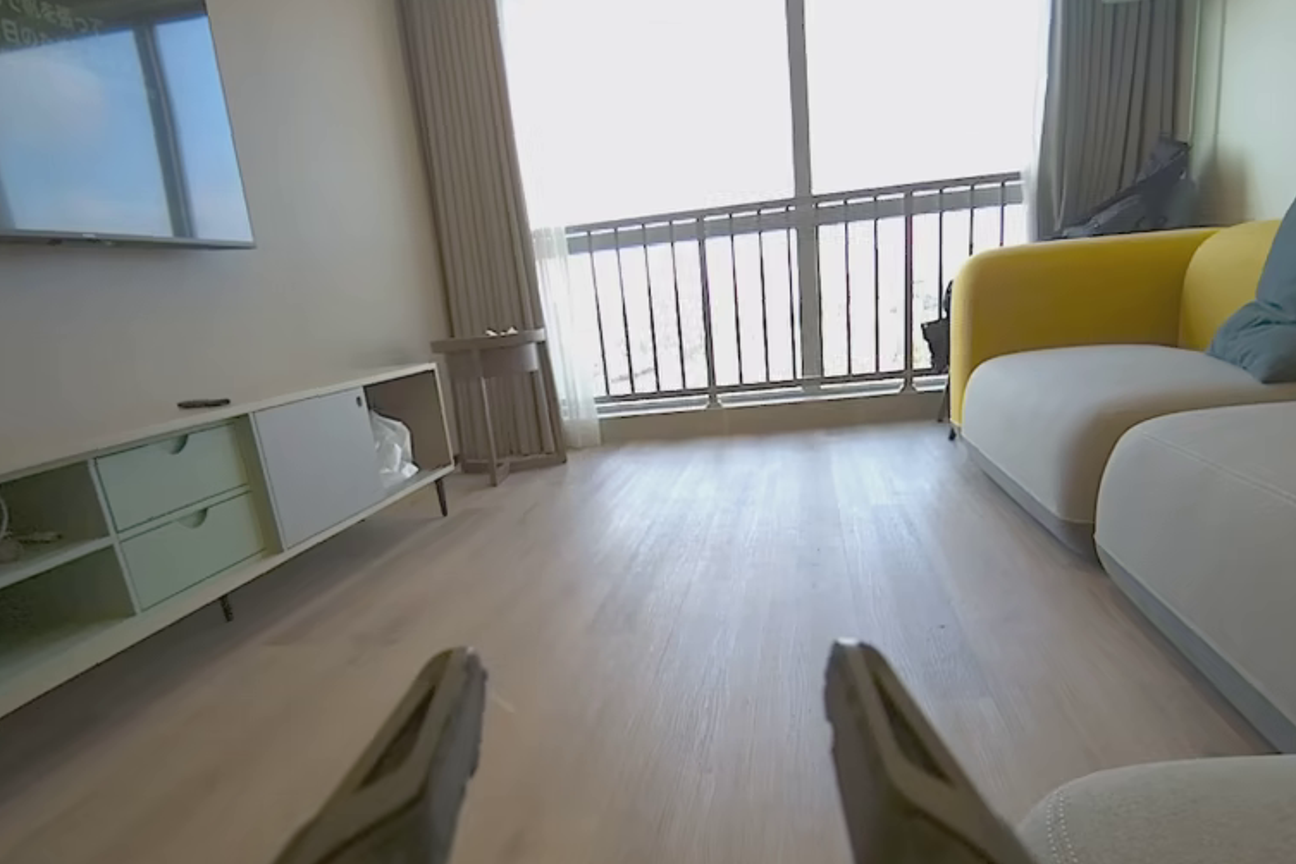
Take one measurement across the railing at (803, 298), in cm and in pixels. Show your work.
Real size ≈ 76.3 cm
Opposite edges: (792, 199), (814, 387)
Size in the image = √((814 − 792)² + (387 − 199)²) = 189 px
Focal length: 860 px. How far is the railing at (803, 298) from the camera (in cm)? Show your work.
Distance from the camera = focal length × real size / size in the image = 860 × 76.3 / 189 = 347.2 cm
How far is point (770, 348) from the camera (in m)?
3.61
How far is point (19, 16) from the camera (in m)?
1.59
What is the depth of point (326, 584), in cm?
215.7
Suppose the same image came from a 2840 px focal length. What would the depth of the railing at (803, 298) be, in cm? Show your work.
Distance from the camera = focal length × real size / size in the image = 2840 × 76.3 / 189 = 1146.5 cm
